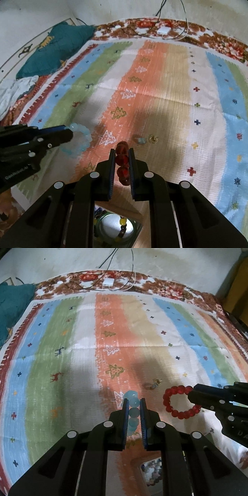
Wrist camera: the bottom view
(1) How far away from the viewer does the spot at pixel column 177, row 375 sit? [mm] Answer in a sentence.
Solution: The camera is separated from the spot at pixel column 177, row 375 by 288 mm.
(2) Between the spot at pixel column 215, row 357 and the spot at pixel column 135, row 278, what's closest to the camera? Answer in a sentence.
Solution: Depth-wise, of the spot at pixel column 215, row 357 and the spot at pixel column 135, row 278, the nearer is the spot at pixel column 215, row 357.
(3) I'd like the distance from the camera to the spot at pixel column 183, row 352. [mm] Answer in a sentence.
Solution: The camera sees the spot at pixel column 183, row 352 at a depth of 340 mm.
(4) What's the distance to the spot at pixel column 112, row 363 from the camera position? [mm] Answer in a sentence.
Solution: The spot at pixel column 112, row 363 sits 284 mm from the camera.
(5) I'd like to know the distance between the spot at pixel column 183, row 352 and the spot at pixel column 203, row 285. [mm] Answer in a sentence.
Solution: Going straight from the spot at pixel column 183, row 352 to the spot at pixel column 203, row 285 covers 1097 mm.
